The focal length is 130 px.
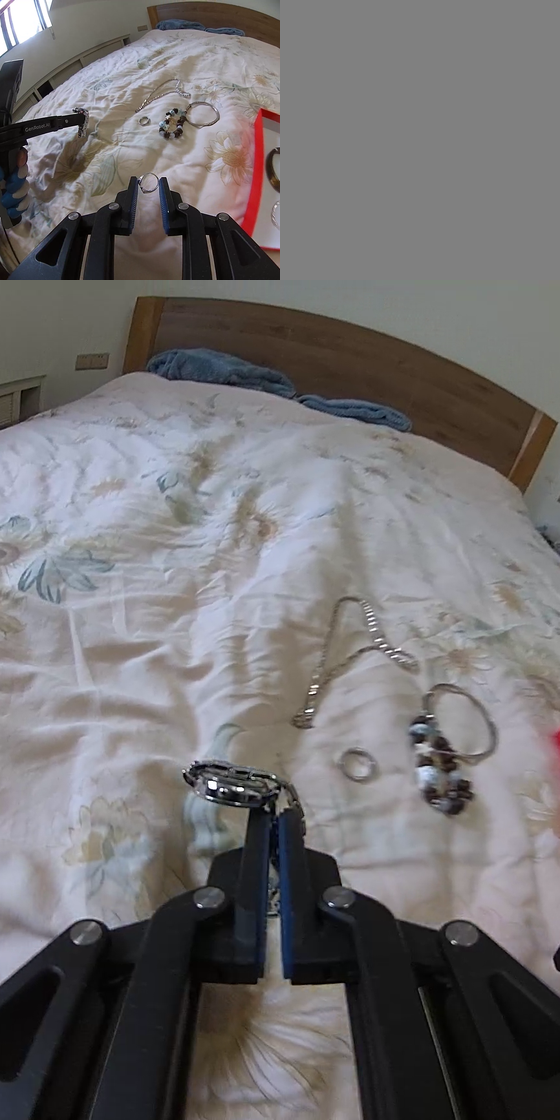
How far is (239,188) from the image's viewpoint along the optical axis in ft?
0.417

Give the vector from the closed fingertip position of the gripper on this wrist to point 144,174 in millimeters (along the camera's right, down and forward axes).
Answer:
(-3, 6, 58)

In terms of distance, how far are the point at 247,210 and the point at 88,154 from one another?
0.263 m

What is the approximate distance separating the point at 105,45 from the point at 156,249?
2.000 m

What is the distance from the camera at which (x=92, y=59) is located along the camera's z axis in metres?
1.386

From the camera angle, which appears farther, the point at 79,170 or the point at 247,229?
the point at 79,170

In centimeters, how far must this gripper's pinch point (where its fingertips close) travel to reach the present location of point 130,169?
6.9

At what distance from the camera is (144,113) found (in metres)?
0.268

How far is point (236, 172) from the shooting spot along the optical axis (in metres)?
0.141

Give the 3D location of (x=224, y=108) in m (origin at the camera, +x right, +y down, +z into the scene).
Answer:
(0.161, -0.063, 0.214)

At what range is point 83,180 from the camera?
198 mm

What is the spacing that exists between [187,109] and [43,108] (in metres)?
0.639

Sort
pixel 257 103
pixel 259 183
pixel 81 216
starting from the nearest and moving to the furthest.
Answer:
1. pixel 81 216
2. pixel 259 183
3. pixel 257 103

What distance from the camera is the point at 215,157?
0.542ft

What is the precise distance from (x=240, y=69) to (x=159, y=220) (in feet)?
1.703

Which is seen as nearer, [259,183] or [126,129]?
[259,183]

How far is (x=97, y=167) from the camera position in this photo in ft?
0.684

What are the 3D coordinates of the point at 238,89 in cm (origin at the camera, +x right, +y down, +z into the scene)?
(24.0, -13.1, 24.4)

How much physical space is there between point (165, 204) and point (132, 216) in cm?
2.3

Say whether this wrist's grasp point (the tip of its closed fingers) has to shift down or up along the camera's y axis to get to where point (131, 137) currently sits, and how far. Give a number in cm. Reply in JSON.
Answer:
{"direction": "up", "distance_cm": 4.7}

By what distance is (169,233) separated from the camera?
0.062m

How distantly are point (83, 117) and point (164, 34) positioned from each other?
1.313 meters

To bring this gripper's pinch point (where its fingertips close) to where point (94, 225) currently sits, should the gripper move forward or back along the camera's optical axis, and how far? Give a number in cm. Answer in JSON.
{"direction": "back", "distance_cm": 6.8}

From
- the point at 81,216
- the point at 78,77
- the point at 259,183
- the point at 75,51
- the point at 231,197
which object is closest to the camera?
the point at 81,216

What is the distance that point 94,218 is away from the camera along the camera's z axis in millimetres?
68

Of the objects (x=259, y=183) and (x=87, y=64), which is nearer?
(x=259, y=183)

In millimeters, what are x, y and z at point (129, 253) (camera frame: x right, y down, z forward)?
(-14, 125, 108)
